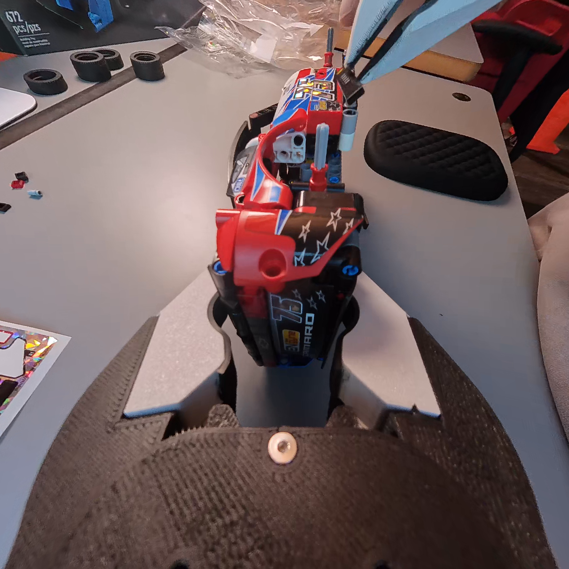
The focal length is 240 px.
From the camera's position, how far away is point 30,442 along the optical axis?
13.5cm

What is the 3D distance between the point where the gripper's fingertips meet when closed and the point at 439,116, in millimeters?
467

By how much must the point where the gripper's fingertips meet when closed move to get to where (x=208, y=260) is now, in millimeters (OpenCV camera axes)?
(-68, -7, 60)

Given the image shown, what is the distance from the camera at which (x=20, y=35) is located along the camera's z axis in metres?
0.353

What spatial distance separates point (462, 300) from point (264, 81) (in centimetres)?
45.7

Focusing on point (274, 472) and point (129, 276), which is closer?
point (274, 472)

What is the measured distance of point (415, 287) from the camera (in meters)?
0.222

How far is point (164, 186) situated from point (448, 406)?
291mm

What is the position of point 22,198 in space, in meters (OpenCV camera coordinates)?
(-0.247, -0.081, 0.225)

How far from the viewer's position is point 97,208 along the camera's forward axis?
22.9cm

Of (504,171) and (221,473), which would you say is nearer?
(221,473)

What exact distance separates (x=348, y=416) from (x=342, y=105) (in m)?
0.130

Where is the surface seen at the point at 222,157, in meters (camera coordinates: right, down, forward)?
(-0.075, -0.155, 0.291)

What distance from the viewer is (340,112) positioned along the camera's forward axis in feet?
0.359

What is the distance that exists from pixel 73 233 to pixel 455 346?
341 millimetres

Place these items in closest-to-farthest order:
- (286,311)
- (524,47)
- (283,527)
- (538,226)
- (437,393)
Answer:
(283,527)
(437,393)
(286,311)
(538,226)
(524,47)

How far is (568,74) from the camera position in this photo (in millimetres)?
732

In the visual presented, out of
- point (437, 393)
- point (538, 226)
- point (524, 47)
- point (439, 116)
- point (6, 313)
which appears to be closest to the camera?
point (437, 393)

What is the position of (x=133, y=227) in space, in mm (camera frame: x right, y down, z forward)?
(-141, -53, 222)

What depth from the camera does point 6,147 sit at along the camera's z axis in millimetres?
258

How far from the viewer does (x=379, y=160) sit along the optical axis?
0.985ft

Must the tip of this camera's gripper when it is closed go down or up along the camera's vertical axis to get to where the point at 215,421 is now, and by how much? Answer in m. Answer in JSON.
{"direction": "down", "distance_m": 0.047}

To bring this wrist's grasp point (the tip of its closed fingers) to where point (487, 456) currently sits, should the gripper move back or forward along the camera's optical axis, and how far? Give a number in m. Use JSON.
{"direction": "back", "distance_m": 0.100}

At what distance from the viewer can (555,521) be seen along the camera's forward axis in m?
0.143

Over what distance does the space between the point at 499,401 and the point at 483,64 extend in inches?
43.36

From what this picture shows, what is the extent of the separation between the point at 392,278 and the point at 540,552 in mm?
199

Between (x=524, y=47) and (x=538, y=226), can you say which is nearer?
(x=538, y=226)
